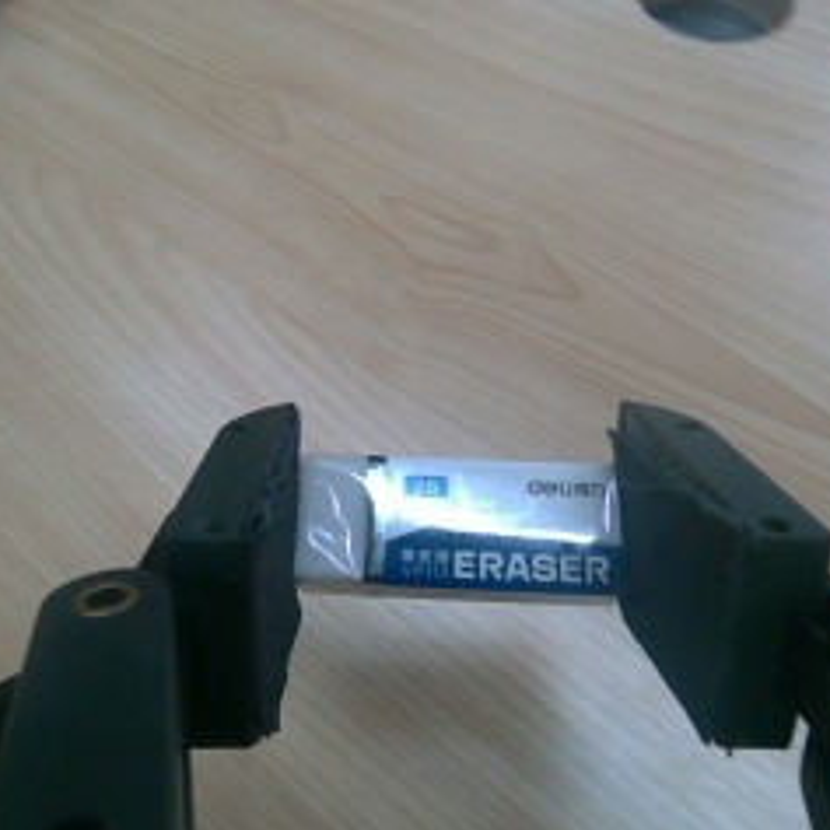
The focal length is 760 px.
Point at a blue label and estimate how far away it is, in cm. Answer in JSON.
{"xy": [436, 558], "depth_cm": 8.4}
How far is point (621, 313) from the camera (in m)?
0.188
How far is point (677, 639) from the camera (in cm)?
7.9
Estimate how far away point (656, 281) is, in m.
0.193
